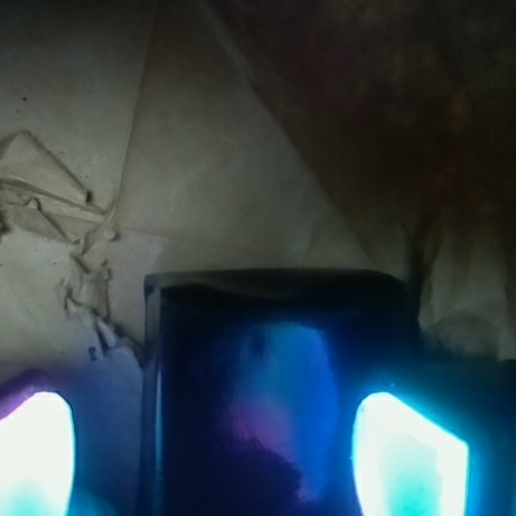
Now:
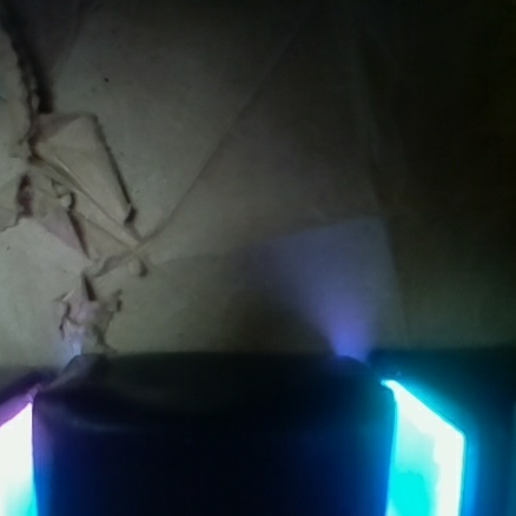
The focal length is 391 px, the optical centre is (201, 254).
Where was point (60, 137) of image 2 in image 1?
[7, 157]
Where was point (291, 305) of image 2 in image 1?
[241, 216]
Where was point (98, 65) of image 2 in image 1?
[13, 90]
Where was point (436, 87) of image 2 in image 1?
[278, 7]
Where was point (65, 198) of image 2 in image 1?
[32, 203]
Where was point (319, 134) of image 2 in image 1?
[207, 78]
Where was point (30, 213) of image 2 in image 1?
[7, 229]
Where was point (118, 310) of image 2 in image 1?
[110, 276]
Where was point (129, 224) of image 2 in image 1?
[90, 203]
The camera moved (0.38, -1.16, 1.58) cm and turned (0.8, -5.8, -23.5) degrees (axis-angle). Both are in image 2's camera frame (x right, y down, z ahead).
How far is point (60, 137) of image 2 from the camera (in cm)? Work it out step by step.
Same point in image 1: (7, 157)
Lens distortion: small
Without the rotation = (7, 157) rotated by (-0.8, 5.8, 23.5) degrees = (104, 108)
Shift in x = 104 - 60 = 44 px
Pixels from centre = 104 - 201 = -97 px
Depth = (focal length × move right - pixels from centre × move ahead) / shift = (391 × 0.38 - (-97) × 1.58) / 44 = (148.58 - (-153.26)) / 44 = 301.84 / 44 = 6.9 cm
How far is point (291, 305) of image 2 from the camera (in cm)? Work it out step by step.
Same point in image 1: (241, 216)
Lens distortion: small
Without the rotation = (241, 216) rotated by (-0.8, 5.8, 23.5) degrees = (291, 248)
Shift in y = 248 - 305 = -57 px
Pixels from centre = 248 - 254 = -6 px
Depth = (focal length × move down - pixels from centre × move ahead) / shift = (391 × (-1.16) - (-6) × 1.58) / (-57) = (-453.56 - (-9.48)) / (-57) = -444.08 / (-57) = 7.8 cm
